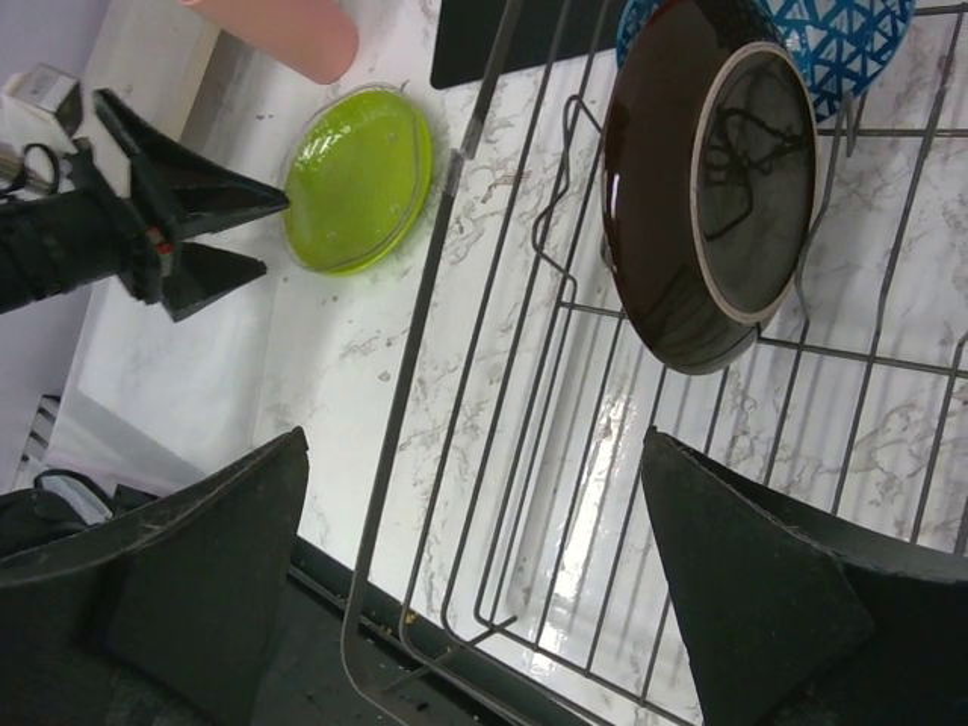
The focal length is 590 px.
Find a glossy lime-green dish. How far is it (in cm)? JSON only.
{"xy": [360, 165], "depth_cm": 47.3}
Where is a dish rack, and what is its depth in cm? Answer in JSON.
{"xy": [549, 581], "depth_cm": 34.9}
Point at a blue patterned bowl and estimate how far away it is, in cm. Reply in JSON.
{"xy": [841, 41], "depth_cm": 27.2}
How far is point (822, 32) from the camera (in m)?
0.28
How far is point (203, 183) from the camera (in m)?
0.37
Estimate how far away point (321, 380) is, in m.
0.47
